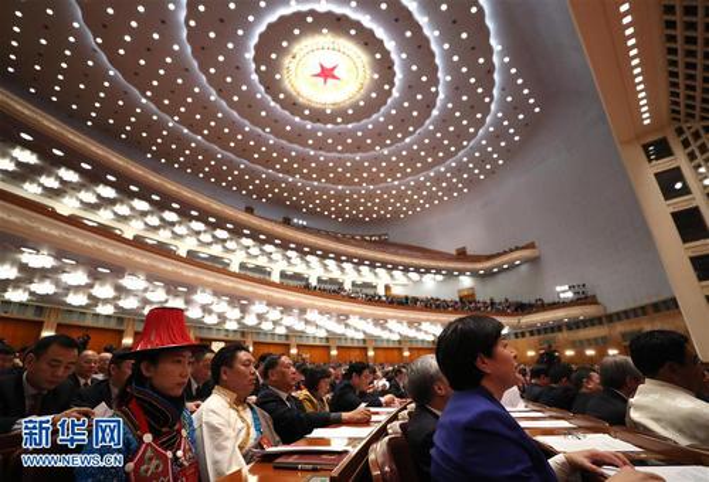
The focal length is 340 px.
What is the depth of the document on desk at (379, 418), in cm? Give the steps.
Opposite edges: (371, 415), (391, 415)
True size ≈ 17.8 cm
Apparent size = 391 - 371 = 20 px
Distance from the camera = focal length * true size / apparent size = 340 * 17.8 / 20 = 302.6 cm
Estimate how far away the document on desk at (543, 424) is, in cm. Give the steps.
Opposite edges: (519, 424), (573, 424)
True size ≈ 36.1 cm
Apparent size = 573 - 519 = 54 px
Distance from the camera = focal length * true size / apparent size = 340 * 36.1 / 54 = 227.3 cm
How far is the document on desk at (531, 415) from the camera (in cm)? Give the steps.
Opposite edges: (511, 414), (548, 414)
True size ≈ 30.7 cm
Apparent size = 548 - 511 = 37 px
Distance from the camera = focal length * true size / apparent size = 340 * 30.7 / 37 = 282.1 cm
